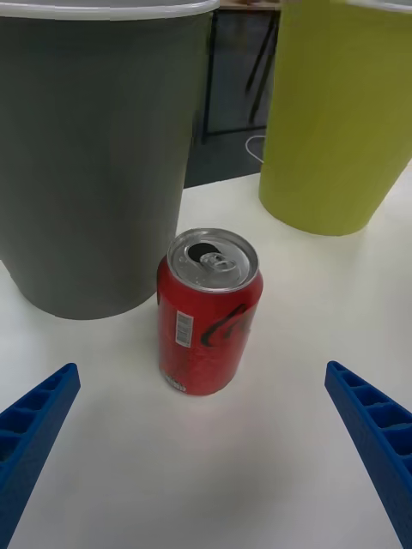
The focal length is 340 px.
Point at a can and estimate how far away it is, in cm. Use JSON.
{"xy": [208, 296], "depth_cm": 18.0}
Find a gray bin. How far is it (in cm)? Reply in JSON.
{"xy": [94, 143], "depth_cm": 18.0}
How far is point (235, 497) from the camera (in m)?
0.21
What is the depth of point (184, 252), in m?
0.20
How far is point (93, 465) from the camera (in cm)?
22.0
